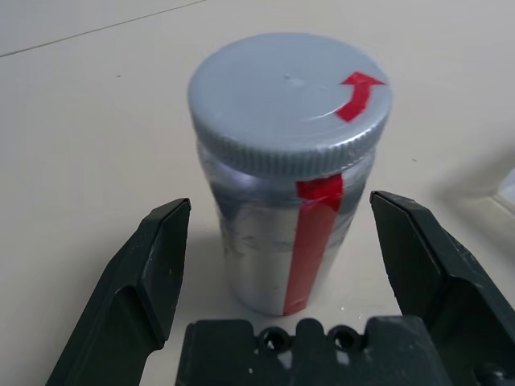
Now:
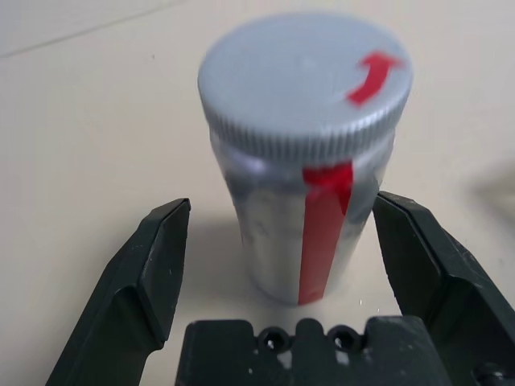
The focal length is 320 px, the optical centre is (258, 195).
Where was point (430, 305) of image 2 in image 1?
on the gripper
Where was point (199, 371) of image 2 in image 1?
on the gripper
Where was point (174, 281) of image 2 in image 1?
on the gripper
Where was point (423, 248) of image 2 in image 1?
on the gripper
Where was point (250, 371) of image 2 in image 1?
on the gripper
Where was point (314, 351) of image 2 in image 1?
on the gripper
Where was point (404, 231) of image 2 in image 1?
on the gripper
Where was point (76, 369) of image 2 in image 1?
on the gripper
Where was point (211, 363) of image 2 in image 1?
on the gripper
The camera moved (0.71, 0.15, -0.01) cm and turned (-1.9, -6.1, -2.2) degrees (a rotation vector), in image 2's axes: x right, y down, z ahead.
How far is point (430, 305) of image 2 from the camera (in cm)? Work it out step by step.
In image 1: it moves with the camera, so can't triangulate
Depth ≈ 8.2 cm
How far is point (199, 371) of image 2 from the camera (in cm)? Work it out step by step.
In image 1: it moves with the camera, so can't triangulate
Depth ≈ 5.6 cm
